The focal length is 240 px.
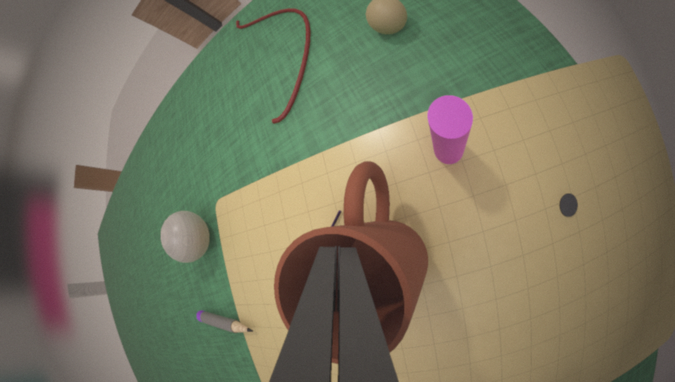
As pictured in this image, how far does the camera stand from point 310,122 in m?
0.23

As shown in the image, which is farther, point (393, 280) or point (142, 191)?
point (142, 191)

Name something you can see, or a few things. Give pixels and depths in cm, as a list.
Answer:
- bolt (336, 218): 20.8 cm
- coin (568, 204): 12.7 cm
- ball (386, 16): 17.2 cm
- cylinder (450, 127): 11.3 cm
- marker (222, 322): 24.8 cm
- mug (371, 260): 19.2 cm

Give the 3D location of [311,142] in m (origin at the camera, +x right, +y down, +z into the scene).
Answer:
(-0.025, -0.047, 0.230)

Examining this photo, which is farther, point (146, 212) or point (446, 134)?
point (146, 212)

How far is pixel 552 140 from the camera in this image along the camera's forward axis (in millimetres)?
137

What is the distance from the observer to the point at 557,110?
0.14 meters

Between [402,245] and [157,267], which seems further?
[157,267]

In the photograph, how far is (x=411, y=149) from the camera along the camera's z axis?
18.9cm

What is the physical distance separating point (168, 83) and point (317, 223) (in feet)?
9.08

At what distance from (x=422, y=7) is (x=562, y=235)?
0.821 feet

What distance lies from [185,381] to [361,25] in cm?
69.0

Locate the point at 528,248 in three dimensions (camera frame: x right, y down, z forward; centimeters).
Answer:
(14.7, 4.4, 14.2)

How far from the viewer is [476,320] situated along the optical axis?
0.502ft

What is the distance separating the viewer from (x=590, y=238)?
4.56 inches

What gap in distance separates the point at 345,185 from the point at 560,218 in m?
0.19

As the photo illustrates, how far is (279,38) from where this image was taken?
268 millimetres

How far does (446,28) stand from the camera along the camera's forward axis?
18.0 cm
